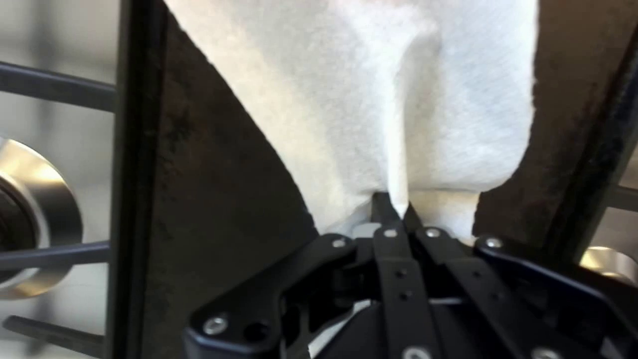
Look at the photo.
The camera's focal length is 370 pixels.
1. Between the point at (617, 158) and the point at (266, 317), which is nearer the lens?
The point at (266, 317) is closer to the camera.
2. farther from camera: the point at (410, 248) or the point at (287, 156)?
My answer is the point at (287, 156).
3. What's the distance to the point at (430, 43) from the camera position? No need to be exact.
Estimated at 13 cm.
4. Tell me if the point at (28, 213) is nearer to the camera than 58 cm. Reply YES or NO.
YES
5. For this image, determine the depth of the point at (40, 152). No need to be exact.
The point at (40, 152) sits about 24 cm away.
